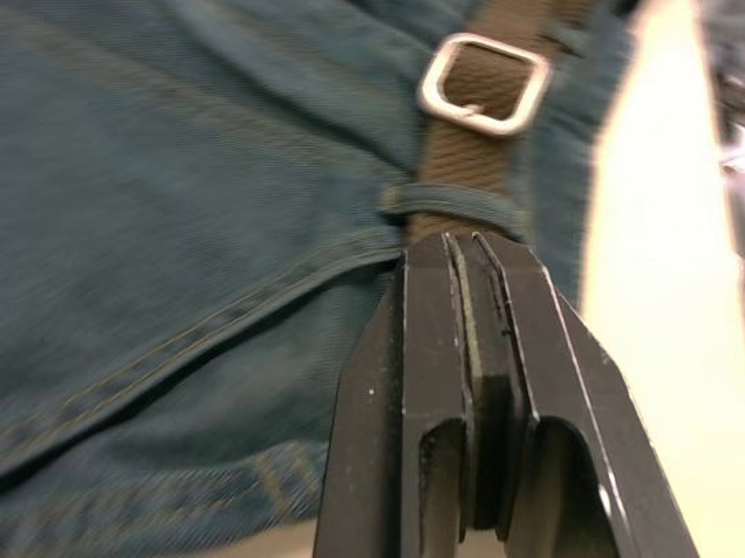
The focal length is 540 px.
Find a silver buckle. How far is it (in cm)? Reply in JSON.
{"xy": [468, 115], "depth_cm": 19.3}
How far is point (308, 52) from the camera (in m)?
0.212
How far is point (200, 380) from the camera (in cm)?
13.8
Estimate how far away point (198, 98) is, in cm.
18.7
